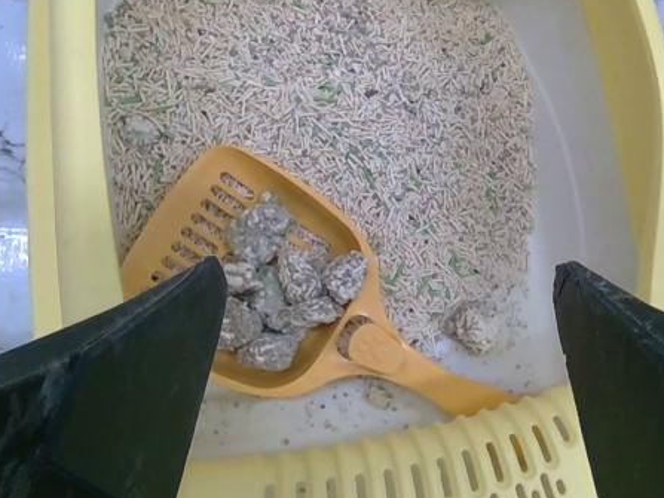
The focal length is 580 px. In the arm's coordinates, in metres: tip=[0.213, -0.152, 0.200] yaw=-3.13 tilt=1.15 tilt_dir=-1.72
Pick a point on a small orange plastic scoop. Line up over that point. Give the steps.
Small orange plastic scoop: pixel (225, 182)
Spot straight below the gripper: (299, 313)
Offset right in the image ≈ -0.039 m
Offset up in the image ≈ 0.068 m
Image right, in the arm's axes = (cos(yaw), sin(yaw)) = (cos(-3.13), sin(-3.13)) = (-1.000, -0.012)
Image up, in the arm's axes = (-sin(yaw), cos(yaw)) = (0.012, -1.000)
Move = offset right * image right + offset up * image up = -0.039 * (-1.000, -0.012) + 0.068 * (0.012, -1.000) = (0.040, -0.068) m
Goal = tip + move = (0.213, -0.152) + (0.040, -0.068) = (0.253, -0.220) m
Length of the move = sqrt(0.040^2 + (-0.068)^2) = 0.079 m
Lined up to begin with (within 0.02 m)? 0.079 >= 0.02, so no
